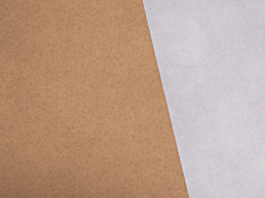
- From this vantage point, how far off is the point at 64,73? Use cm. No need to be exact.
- Maybe 16 cm.
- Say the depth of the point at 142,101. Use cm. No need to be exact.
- 16 cm, roughly.
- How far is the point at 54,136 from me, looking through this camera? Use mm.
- Estimated at 153 mm.
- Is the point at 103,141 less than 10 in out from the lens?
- Yes
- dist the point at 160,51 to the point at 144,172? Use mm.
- I'd say 99 mm.
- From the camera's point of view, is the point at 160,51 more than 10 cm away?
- Yes
